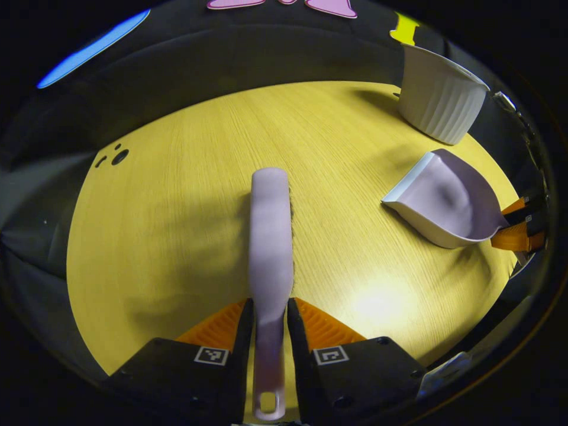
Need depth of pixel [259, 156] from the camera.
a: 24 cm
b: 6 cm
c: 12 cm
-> a
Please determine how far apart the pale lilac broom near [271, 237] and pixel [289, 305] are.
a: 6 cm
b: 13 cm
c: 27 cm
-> a
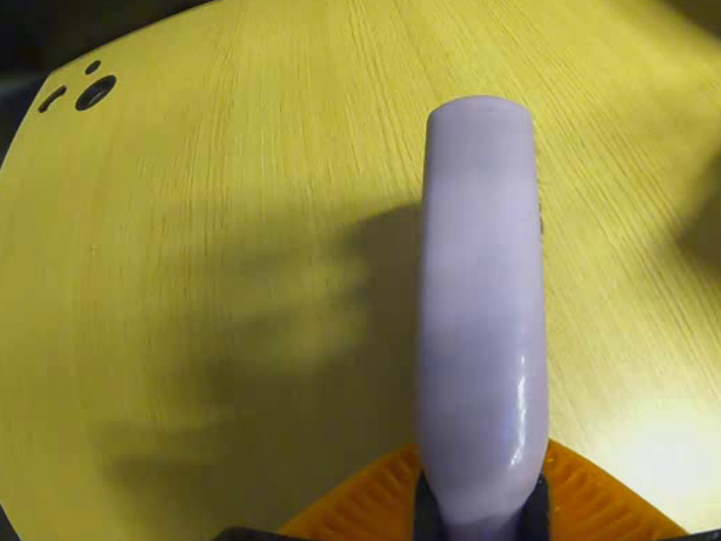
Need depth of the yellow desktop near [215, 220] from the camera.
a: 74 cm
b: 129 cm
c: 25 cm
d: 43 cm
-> c
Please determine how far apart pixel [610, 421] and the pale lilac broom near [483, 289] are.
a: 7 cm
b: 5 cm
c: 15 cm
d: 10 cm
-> d
